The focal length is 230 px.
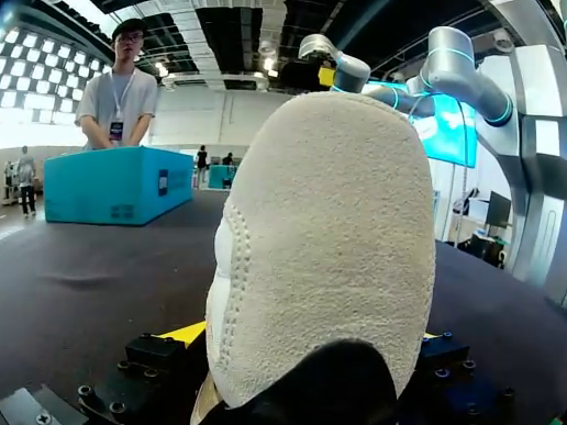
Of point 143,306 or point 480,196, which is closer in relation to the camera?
point 143,306

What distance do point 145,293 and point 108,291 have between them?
1.55 inches

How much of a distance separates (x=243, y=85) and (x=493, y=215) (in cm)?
713.5

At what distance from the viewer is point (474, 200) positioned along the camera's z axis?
85.38 inches

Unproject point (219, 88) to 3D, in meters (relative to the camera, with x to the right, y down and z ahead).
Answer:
(-2.036, -3.909, 6.349)

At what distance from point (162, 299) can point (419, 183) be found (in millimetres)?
192

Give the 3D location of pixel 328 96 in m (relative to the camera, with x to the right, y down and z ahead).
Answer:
(0.011, -0.031, 0.055)

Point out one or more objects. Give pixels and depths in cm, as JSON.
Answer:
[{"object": "empty shoebox", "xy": [114, 185], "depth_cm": 33.6}]

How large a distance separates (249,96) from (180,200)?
23.145ft

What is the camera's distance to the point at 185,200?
2.063 ft

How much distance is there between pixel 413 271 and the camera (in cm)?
4.8

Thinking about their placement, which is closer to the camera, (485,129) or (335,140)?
(335,140)

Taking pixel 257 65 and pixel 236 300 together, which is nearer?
pixel 236 300

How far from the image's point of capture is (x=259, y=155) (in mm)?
55

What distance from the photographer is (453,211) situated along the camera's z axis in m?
2.49

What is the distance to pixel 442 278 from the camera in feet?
0.82

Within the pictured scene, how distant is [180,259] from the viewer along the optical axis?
24.8cm

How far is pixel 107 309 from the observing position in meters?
0.13
